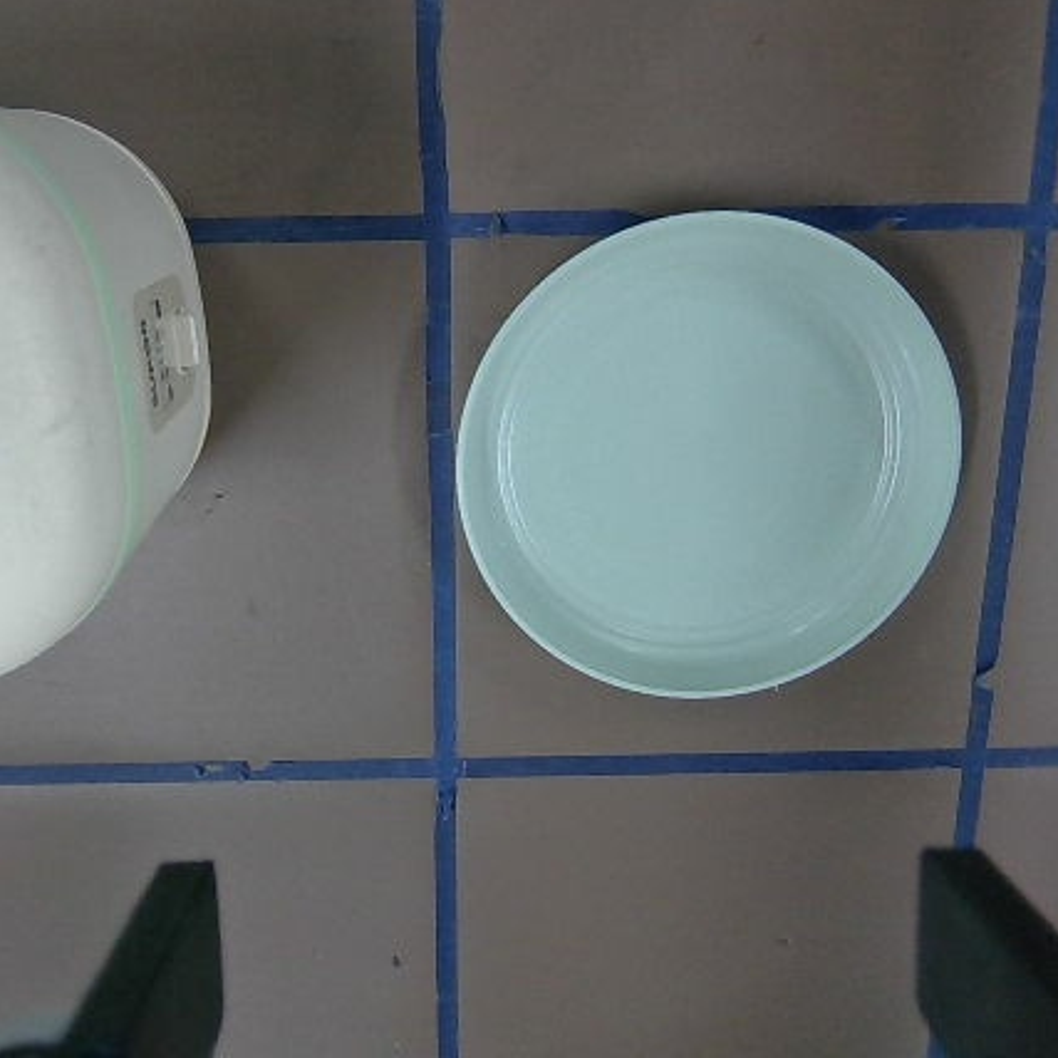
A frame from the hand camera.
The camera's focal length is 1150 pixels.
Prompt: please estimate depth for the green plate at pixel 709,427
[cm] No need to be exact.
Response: 47 centimetres or so.

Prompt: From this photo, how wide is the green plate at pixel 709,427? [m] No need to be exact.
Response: About 0.20 metres across.

